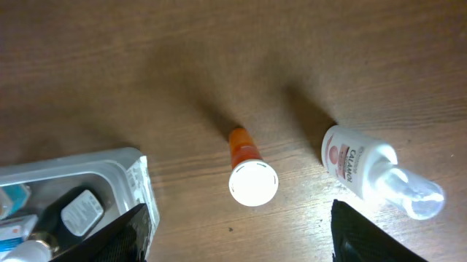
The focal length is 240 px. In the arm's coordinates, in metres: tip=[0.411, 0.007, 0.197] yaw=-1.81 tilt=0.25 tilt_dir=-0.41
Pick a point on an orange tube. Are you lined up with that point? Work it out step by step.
Orange tube: pixel (244, 150)
Where the gripper would land: (224, 129)
Offset right in the image ~ 0.016 m
Offset up in the image ~ 0.000 m
Image right, in the arm's axes = (cos(yaw), sin(yaw)) = (cos(-1.81), sin(-1.81)) = (-0.237, -0.972)
Image up, in the arm's axes = (-sin(yaw), cos(yaw)) = (0.972, -0.237)
Move = offset right * image right + offset up * image up = 0.016 * (-0.237, -0.972) + 0.000 * (0.972, -0.237) = (-0.004, -0.016) m
Goal = tip + move = (0.411, 0.007) + (-0.004, -0.016) = (0.407, -0.009) m
Length of the move = sqrt((-0.004)**2 + (-0.016)**2) = 0.016 m
Lined up (within 0.02 m)? 0.016 < 0.02, so yes
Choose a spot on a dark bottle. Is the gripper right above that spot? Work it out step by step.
Dark bottle: pixel (68, 218)
Where the gripper would land: (224, 129)
Offset right in the image ~ -0.163 m
Offset up in the image ~ -0.084 m
Image right, in the arm's axes = (cos(yaw), sin(yaw)) = (cos(-1.81), sin(-1.81)) = (-0.237, -0.972)
Image up, in the arm's axes = (-sin(yaw), cos(yaw)) = (0.972, -0.237)
Move = offset right * image right + offset up * image up = -0.163 * (-0.237, -0.972) + (-0.084) * (0.972, -0.237) = (-0.043, 0.178) m
Goal = tip + move = (0.411, 0.007) + (-0.043, 0.178) = (0.368, 0.185) m
Length of the move = sqrt((-0.043)**2 + 0.178**2) = 0.183 m
Lined up (within 0.02 m)? 0.183 >= 0.02, so no
